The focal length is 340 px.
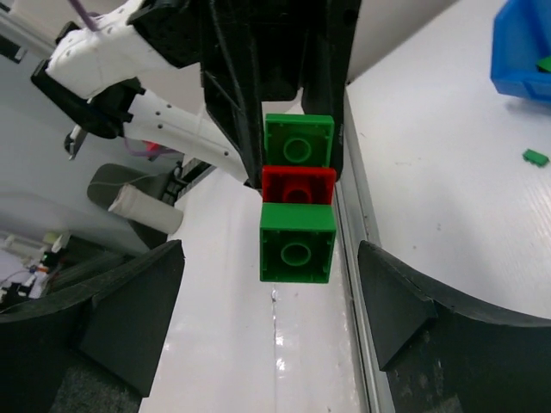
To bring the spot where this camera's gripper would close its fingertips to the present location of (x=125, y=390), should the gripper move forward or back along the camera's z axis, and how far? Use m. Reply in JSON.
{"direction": "back", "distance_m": 0.056}

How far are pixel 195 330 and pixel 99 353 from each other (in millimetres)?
700

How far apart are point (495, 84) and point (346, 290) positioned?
32.9 centimetres

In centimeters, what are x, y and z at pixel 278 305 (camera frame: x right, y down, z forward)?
(-0.8, 17.2, 57.5)

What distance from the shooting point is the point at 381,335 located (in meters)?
0.110

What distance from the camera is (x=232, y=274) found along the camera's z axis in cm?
71.2

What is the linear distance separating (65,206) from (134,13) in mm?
2728

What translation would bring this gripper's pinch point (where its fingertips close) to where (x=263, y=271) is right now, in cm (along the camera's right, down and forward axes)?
(-0.3, 1.1, 0.3)

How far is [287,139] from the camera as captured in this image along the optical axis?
0.157 m

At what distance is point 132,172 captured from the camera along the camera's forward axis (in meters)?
2.615

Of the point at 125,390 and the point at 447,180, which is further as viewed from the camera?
the point at 447,180

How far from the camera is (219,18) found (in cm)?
15.4

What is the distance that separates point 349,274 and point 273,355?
0.596ft

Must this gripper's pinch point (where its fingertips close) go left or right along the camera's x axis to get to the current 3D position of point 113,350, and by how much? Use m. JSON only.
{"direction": "left", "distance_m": 0.038}

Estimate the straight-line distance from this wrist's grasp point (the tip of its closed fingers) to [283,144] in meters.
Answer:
0.048

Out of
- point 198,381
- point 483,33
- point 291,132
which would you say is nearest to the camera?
point 291,132

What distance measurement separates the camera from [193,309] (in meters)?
0.766

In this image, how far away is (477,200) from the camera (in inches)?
16.12

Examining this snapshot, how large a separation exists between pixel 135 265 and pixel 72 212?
2946 millimetres

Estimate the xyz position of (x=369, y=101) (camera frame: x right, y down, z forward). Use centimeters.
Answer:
(16.3, -19.3, 63.6)

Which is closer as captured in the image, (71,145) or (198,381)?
(198,381)

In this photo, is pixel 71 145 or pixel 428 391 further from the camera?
pixel 71 145

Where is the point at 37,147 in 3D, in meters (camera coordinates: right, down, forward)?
(-1.681, -0.387, 2.285)

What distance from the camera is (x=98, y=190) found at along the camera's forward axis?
2.507m

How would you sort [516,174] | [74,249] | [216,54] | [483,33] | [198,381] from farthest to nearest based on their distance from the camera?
[74,249] → [198,381] → [483,33] → [516,174] → [216,54]

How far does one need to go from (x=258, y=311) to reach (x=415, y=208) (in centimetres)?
32.5

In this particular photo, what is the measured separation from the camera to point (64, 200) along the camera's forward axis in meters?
2.523
